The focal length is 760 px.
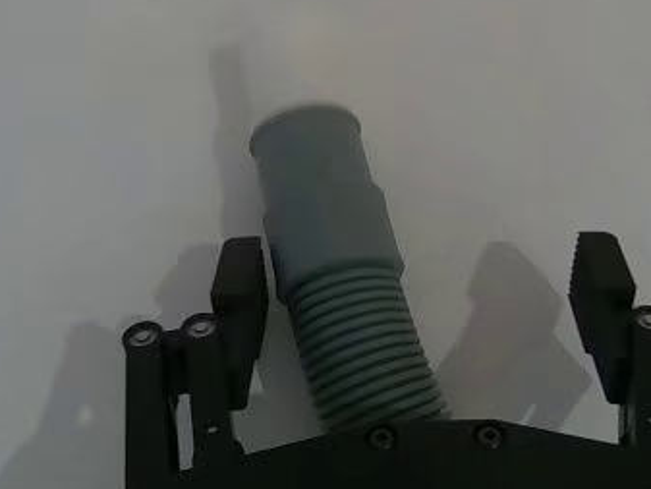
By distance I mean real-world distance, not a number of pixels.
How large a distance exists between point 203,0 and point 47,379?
3.96 inches

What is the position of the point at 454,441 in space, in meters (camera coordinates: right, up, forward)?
(0.018, -0.027, 0.109)

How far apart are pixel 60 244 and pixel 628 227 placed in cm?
13.3

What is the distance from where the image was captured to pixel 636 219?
183 mm

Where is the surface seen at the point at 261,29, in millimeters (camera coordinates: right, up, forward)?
(-16, 55, 194)

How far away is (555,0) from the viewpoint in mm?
208

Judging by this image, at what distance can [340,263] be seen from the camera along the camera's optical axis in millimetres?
157

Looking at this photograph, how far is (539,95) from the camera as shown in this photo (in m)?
0.195

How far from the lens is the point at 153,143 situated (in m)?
0.184

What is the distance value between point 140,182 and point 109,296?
2.7 cm

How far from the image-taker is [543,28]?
8.04 inches

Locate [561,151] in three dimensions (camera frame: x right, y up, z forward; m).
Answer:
(0.060, 0.024, 0.189)

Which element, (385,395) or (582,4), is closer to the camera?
(385,395)

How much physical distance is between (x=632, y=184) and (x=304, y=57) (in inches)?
3.52

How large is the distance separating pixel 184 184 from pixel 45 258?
1.33 inches

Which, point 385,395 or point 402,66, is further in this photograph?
point 402,66

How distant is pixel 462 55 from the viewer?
0.199m

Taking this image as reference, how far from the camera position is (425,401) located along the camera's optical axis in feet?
0.488

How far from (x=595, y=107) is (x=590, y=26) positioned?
0.028 meters

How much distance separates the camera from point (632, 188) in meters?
0.186
